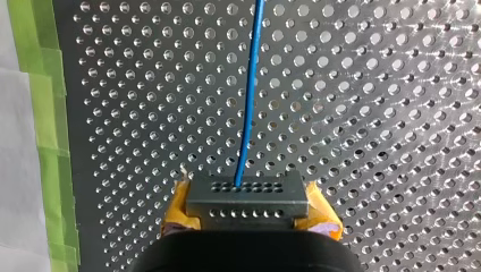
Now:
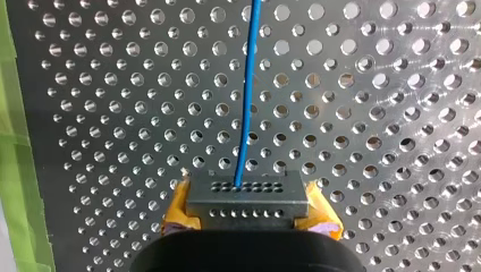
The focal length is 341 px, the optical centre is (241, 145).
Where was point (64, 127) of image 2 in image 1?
[96, 145]
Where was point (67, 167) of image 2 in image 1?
[96, 174]
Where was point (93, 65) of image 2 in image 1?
[121, 104]
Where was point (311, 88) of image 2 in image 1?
[271, 130]
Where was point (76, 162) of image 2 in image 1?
[103, 171]
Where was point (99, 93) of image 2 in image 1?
[124, 124]
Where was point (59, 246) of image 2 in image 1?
[84, 232]
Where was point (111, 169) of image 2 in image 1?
[129, 177]
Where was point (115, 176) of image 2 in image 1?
[131, 182]
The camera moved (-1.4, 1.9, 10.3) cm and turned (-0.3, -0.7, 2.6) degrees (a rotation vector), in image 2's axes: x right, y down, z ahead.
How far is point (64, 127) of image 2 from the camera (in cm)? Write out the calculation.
Match in image 1: (96, 145)
Lens distortion: small
Without the rotation = (96, 145) rotated by (0.3, 0.7, -2.6) degrees = (101, 150)
Shift in x = 101 - 64 = 37 px
Pixels from centre = 101 - 241 = -140 px
Depth = (focal length * move right - pixels from centre * move ahead) / shift = (341 * (-1.4) - (-140) * 10.3) / 37 = (-477.4 - (-1442)) / 37 = 964.6 / 37 = 26.1 cm
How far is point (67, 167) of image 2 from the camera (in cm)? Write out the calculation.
Match in image 1: (96, 174)
Lens distortion: small
Without the rotation = (96, 174) rotated by (0.3, 0.7, -2.6) degrees = (102, 178)
Shift in x = 102 - 67 = 35 px
Pixels from centre = 102 - 241 = -139 px
Depth = (focal length * move right - pixels from centre * move ahead) / shift = (341 * (-1.4) - (-139) * 10.3) / 35 = (-477.4 - (-1431.7)) / 35 = 954.3 / 35 = 27.3 cm
